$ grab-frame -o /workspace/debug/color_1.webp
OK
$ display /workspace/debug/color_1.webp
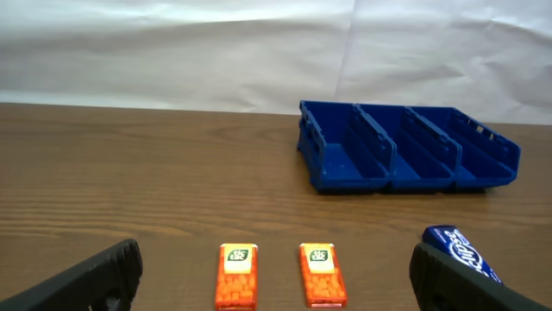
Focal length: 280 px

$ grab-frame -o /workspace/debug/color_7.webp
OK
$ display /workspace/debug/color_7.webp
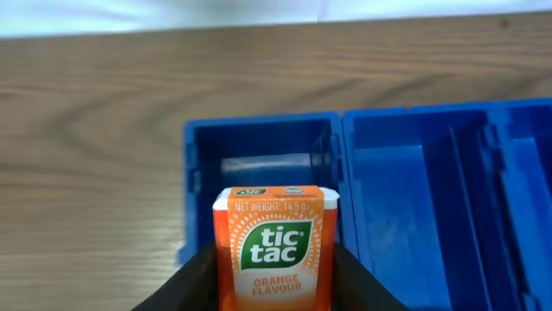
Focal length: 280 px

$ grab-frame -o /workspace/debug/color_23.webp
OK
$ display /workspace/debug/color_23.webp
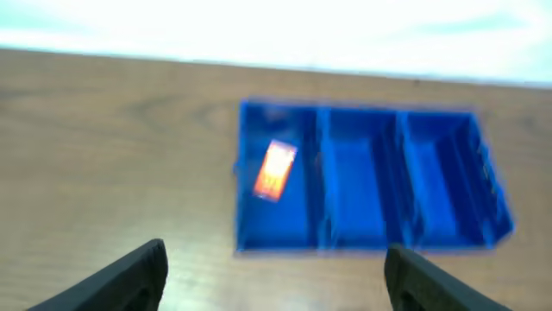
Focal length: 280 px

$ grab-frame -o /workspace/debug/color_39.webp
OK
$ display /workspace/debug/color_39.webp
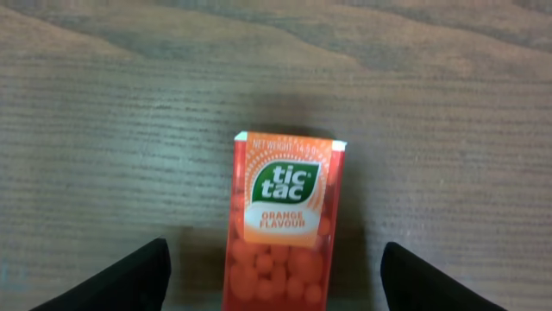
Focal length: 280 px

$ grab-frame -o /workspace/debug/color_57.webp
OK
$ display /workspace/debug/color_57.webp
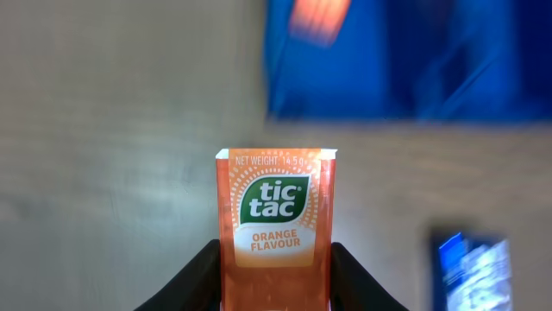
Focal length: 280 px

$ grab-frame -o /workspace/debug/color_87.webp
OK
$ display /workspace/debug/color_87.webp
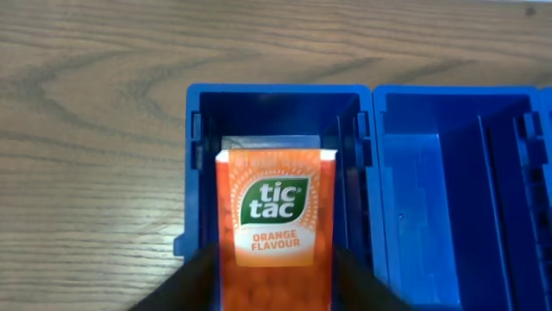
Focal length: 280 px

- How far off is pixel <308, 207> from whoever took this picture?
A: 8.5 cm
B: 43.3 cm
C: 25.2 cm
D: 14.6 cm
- A
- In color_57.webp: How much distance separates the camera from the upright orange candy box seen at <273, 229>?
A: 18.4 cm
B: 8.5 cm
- B
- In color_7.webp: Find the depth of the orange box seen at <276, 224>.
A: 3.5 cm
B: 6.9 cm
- B
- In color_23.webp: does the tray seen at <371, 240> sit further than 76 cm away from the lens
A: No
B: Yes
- A
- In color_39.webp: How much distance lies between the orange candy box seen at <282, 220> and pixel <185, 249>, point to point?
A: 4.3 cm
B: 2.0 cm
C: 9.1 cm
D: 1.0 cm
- A
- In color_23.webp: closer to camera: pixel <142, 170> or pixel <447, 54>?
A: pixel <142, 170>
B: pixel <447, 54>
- A
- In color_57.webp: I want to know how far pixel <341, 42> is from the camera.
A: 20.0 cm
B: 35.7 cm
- A
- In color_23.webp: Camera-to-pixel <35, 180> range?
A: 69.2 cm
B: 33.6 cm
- B
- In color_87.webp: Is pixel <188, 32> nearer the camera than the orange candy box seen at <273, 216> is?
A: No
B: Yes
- A
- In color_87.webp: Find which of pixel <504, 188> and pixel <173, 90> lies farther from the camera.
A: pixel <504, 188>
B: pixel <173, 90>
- B
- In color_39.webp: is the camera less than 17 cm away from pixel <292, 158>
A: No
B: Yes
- B
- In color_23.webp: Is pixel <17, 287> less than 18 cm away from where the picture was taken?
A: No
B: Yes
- A
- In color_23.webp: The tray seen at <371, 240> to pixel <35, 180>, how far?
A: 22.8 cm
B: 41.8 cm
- B
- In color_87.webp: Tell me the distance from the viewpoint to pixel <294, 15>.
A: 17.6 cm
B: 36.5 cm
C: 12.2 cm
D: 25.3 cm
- D
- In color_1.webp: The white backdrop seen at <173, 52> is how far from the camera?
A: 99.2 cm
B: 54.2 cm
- B
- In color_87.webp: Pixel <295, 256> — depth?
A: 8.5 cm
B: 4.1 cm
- A
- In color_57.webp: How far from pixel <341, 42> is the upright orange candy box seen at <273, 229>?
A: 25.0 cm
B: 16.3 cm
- B
